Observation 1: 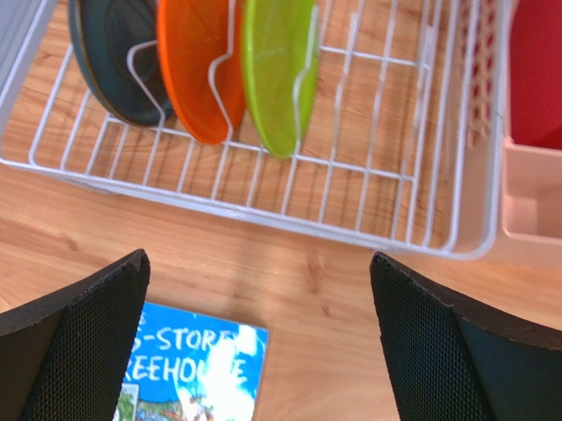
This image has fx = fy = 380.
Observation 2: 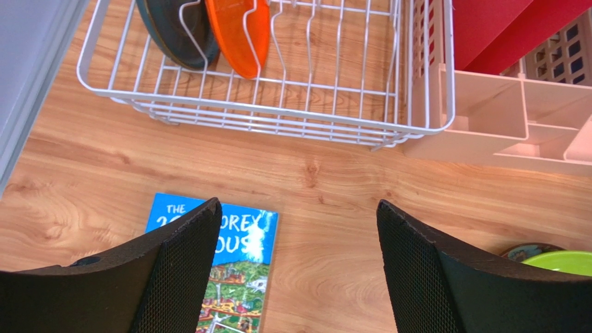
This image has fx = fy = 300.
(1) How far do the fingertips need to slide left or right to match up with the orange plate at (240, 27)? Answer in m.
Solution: It comes to 0.06m left.
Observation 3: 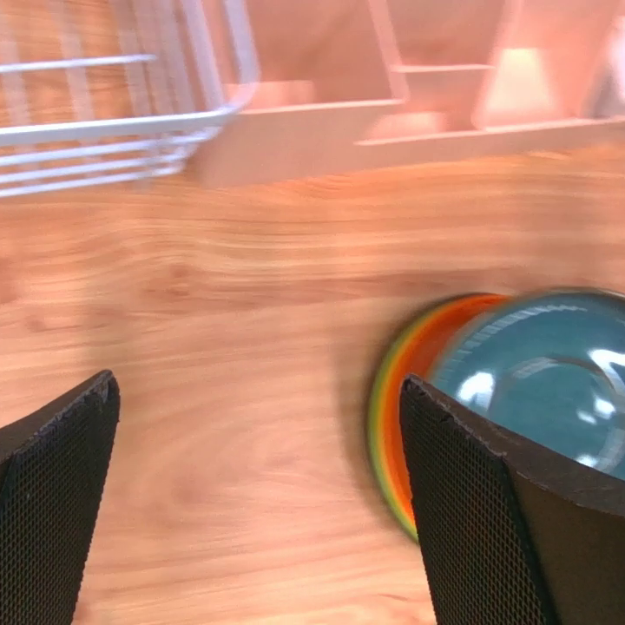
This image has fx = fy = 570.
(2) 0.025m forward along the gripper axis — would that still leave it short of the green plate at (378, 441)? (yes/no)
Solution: yes
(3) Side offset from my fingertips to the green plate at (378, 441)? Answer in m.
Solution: It comes to 0.06m right.
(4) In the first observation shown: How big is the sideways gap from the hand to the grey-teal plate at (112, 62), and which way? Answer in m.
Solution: Best guess: 0.10m left.
